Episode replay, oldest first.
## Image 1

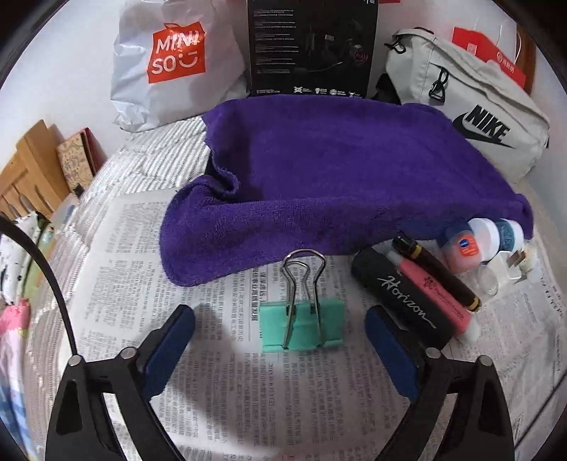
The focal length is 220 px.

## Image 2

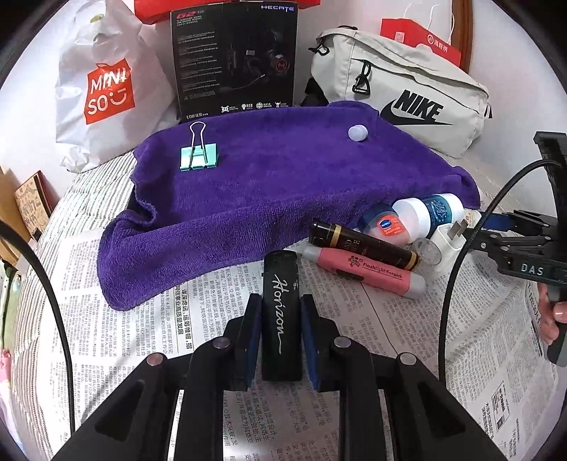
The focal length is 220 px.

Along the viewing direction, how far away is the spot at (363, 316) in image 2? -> 12.1 centimetres
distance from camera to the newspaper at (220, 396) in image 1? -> 8.7 centimetres
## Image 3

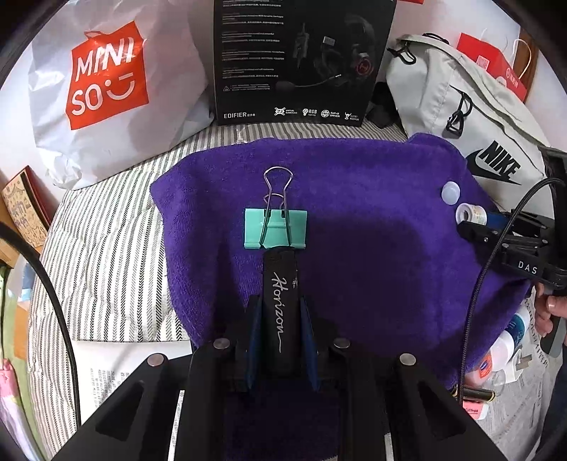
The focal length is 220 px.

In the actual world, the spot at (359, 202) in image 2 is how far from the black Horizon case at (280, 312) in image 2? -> 9.1 centimetres
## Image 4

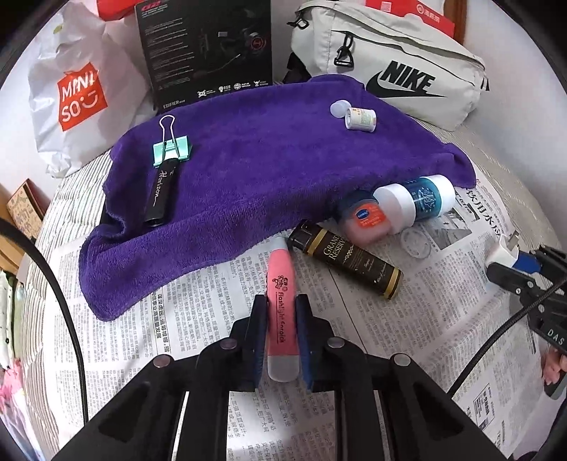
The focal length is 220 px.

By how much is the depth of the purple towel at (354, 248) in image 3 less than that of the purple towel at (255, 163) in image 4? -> 3.6 centimetres
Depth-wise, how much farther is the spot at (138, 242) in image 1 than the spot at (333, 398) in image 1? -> 5.6 centimetres
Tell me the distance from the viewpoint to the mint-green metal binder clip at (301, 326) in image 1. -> 9.8 centimetres
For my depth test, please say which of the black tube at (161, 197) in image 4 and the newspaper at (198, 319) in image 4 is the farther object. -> the black tube
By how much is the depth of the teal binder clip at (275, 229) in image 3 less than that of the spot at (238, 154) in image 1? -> 4.0 centimetres
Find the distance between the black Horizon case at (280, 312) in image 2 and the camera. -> 11.3 centimetres
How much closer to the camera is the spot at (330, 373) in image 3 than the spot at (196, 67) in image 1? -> 13.6 centimetres
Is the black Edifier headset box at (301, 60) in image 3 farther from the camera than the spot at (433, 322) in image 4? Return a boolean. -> true
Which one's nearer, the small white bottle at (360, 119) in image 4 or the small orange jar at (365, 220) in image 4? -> the small orange jar
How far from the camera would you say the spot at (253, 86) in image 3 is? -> 20.4 centimetres
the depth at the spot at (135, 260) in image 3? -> 14.1 centimetres
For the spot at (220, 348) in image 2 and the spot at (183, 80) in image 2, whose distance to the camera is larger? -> the spot at (183, 80) in image 2
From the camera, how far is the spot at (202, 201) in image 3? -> 13.9 centimetres
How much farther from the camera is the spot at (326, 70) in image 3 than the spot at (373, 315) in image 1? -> 9.9 centimetres
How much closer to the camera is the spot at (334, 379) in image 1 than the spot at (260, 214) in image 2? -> 3.4 centimetres
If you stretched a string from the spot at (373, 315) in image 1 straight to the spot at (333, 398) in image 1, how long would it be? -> 4.6 centimetres
